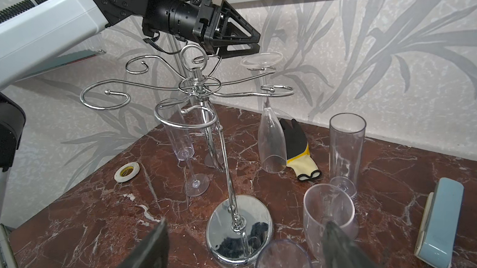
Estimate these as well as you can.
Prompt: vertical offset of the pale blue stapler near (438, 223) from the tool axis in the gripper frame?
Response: down: 21.6 cm

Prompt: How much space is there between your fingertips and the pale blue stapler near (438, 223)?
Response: around 42.4 cm

